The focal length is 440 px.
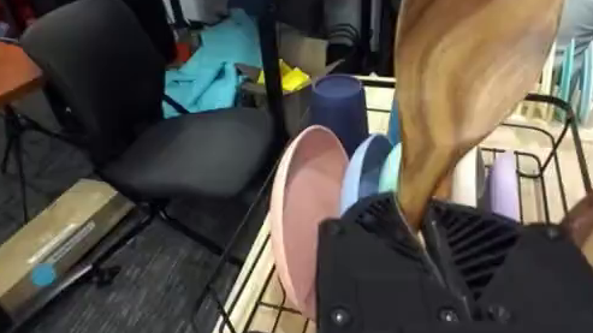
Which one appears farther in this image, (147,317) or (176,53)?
(176,53)

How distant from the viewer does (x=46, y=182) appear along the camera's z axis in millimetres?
2007

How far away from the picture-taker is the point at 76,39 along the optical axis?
1.164m

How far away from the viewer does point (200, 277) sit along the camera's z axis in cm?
152.0

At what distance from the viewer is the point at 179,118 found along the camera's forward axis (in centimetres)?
153.0

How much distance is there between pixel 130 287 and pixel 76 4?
0.911 meters

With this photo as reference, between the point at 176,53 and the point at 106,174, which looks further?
the point at 176,53

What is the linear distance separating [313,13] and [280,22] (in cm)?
15.2

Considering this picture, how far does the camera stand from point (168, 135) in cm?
145.0

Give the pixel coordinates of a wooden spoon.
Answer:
(468, 54)

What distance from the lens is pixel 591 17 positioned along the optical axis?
1.207m

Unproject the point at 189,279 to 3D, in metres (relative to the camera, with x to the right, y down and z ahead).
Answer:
(-0.367, 0.388, 1.515)

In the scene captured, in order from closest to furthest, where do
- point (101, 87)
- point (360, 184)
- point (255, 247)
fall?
point (360, 184) < point (255, 247) < point (101, 87)

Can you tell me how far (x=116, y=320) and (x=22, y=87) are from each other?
2.489 feet

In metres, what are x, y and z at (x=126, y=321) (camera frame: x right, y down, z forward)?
(-0.539, 0.494, 1.408)

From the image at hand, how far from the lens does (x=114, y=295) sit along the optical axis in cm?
149.3

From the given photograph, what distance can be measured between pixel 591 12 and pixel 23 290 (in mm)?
1905

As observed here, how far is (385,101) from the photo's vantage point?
726mm
